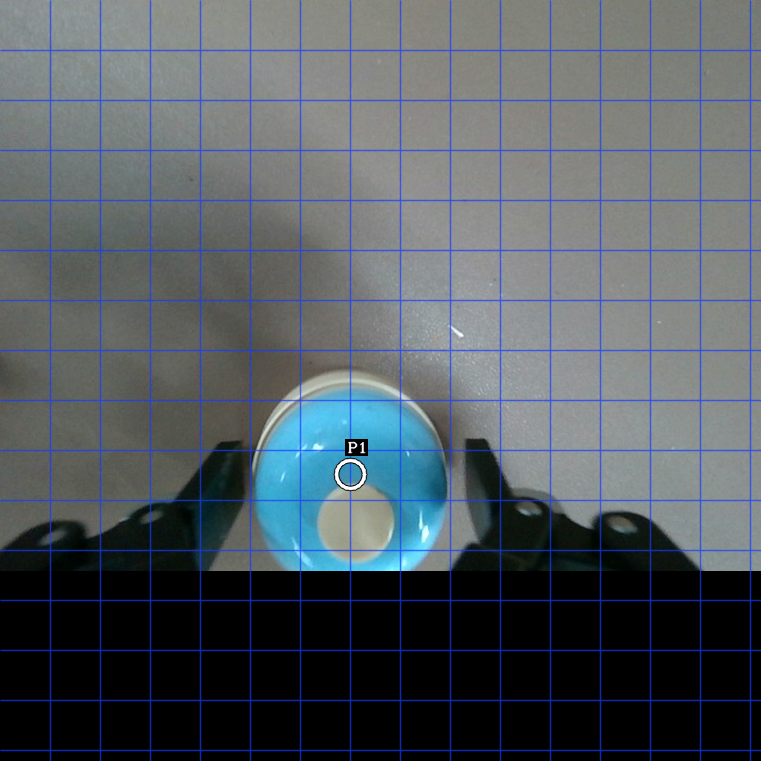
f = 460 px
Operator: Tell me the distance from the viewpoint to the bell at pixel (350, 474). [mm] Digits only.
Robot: 124
